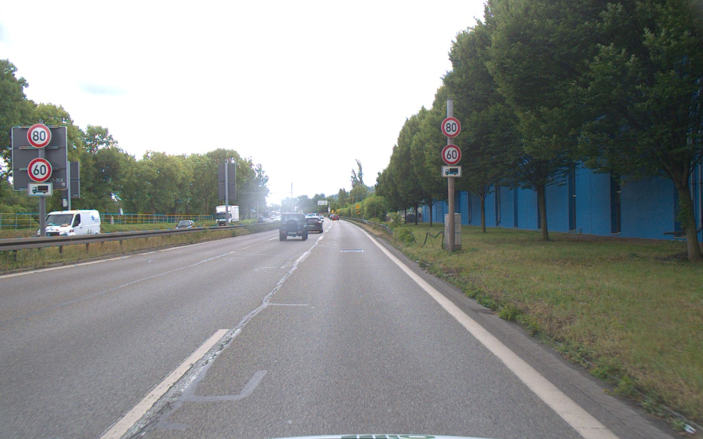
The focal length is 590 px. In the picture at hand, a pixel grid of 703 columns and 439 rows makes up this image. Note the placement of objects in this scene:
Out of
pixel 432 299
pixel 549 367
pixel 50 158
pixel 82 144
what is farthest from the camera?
pixel 82 144

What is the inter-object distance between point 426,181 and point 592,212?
21.1 metres

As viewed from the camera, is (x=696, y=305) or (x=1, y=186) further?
(x=1, y=186)

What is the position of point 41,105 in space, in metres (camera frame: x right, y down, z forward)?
(-31.60, -10.54, 59.20)

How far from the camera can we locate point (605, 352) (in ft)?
21.3

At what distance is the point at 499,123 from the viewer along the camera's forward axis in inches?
1051

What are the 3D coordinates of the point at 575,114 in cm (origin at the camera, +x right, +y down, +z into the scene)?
(589, -262, 1594)

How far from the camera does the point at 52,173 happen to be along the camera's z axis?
19.3 metres

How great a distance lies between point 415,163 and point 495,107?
28.2 metres

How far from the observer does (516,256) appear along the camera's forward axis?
19.5 m

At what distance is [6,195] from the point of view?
5337cm

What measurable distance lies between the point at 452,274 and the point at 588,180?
25.0 metres

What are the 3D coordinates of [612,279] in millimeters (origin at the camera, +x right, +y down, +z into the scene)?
(5266, 1254, 12215)

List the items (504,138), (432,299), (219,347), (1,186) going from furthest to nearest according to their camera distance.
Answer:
(1,186)
(504,138)
(432,299)
(219,347)

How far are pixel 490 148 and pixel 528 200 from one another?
2255 cm

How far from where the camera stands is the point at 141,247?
1020 inches

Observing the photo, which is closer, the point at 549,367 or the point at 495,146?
the point at 549,367

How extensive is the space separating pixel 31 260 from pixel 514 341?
14.7 meters

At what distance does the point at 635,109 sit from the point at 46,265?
55.7 feet

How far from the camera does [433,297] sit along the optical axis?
1157 centimetres

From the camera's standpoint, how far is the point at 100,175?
234 ft

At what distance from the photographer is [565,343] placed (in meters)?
7.31
